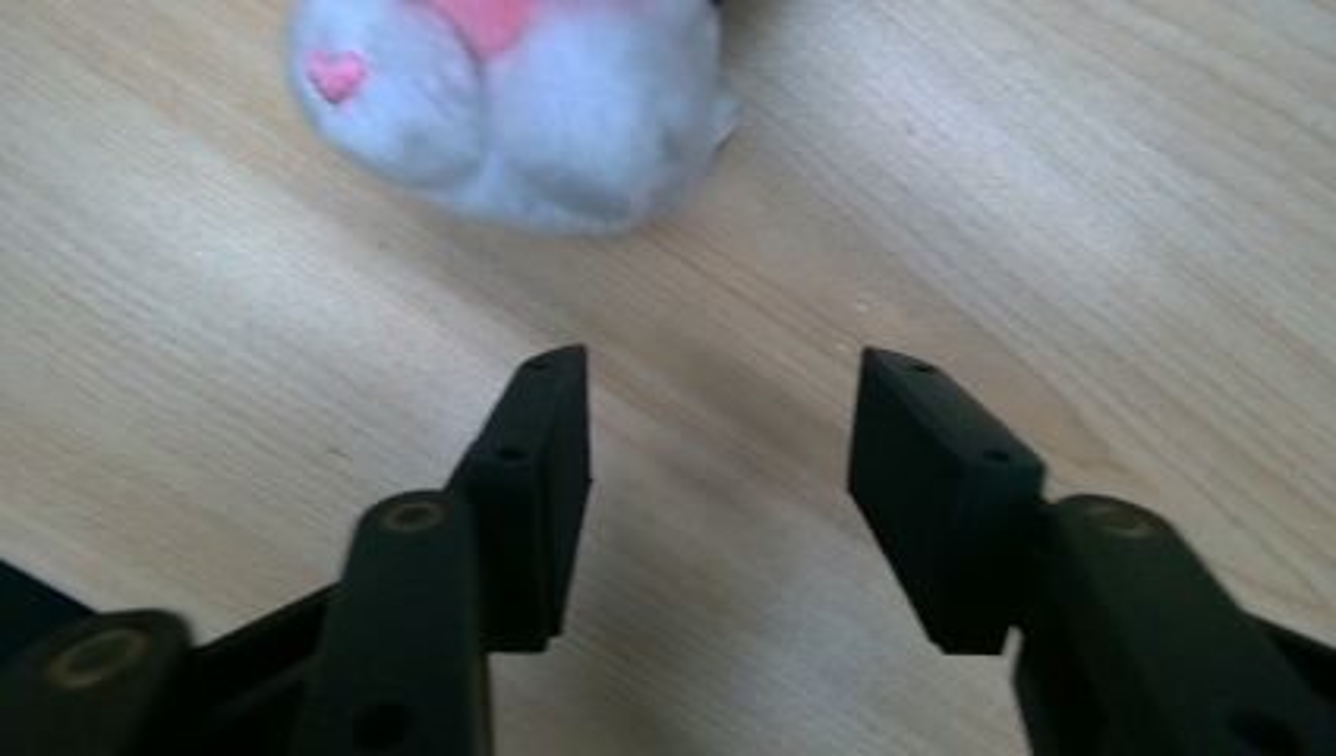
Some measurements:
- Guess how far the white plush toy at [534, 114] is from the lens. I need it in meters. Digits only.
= 0.073
